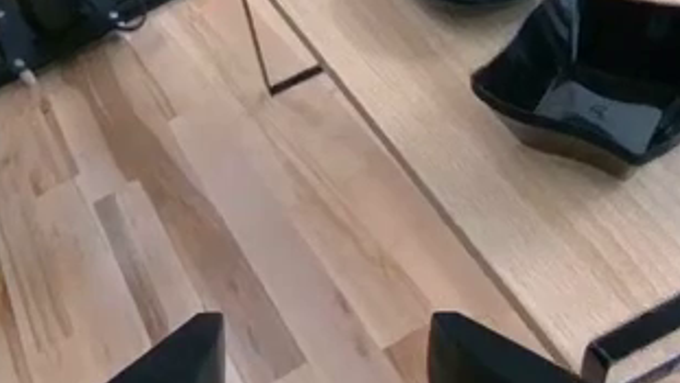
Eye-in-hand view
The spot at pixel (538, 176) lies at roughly 13.2in from the camera.
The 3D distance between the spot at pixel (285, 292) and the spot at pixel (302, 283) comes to 0.5in.
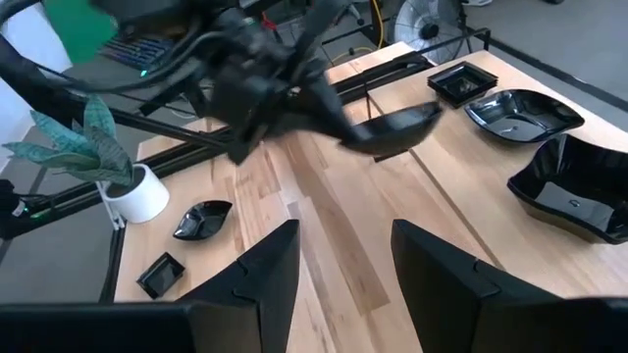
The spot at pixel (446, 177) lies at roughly 13.5in from the camera.
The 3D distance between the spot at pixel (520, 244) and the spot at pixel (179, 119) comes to 37.6in.
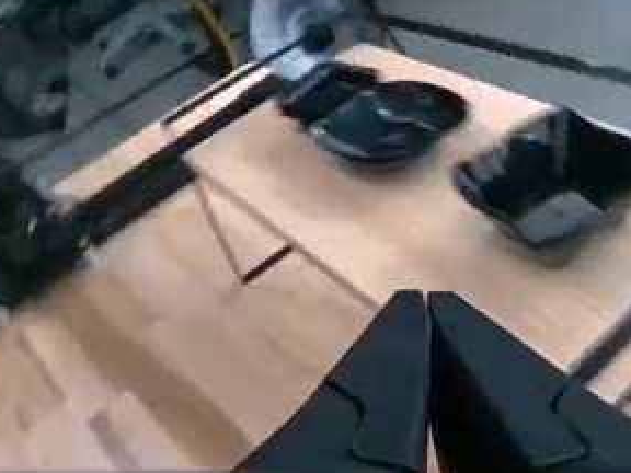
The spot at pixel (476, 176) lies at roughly 15.9in from the camera.
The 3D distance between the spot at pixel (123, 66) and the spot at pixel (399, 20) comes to 53.9in.
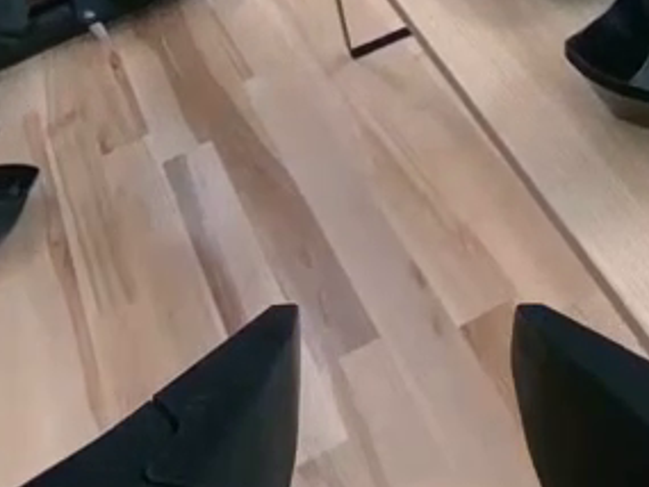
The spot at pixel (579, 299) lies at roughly 17.6in from the camera.
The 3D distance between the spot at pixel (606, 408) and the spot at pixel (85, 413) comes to 18.1in.
